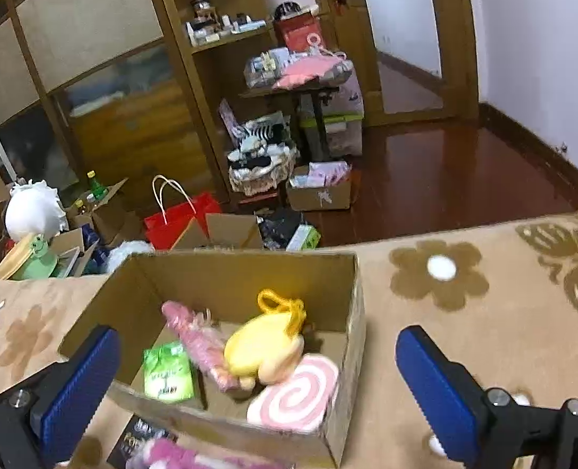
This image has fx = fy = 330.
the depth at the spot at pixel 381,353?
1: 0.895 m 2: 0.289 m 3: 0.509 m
2: 0.289 m
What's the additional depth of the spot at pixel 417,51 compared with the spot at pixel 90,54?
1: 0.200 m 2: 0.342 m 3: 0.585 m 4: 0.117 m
3: 0.585 m
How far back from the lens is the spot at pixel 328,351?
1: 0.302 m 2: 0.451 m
1: 0.302 m
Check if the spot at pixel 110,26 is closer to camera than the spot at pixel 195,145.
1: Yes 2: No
1: Yes
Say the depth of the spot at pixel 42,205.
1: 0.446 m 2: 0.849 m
2: 0.849 m
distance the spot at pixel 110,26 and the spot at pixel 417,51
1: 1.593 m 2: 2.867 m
1: 1.593 m
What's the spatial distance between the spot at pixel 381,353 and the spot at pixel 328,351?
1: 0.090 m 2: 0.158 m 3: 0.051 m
3: 0.051 m
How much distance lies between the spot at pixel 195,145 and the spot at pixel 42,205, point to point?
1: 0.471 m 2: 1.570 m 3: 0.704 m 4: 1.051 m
3: 0.704 m
